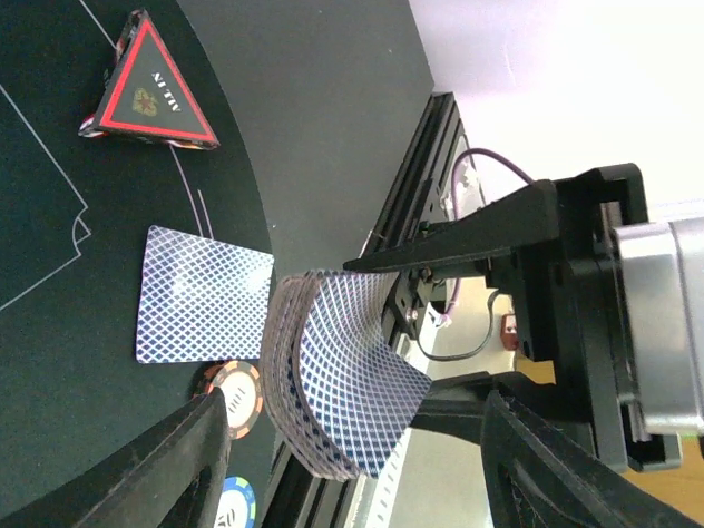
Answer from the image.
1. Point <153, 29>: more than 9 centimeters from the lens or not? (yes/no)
Yes.
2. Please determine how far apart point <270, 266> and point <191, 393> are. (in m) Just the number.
0.086
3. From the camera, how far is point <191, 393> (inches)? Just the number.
8.4
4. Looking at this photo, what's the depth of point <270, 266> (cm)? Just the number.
26.4
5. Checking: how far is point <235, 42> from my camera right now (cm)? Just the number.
26.2
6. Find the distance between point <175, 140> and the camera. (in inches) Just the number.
8.2
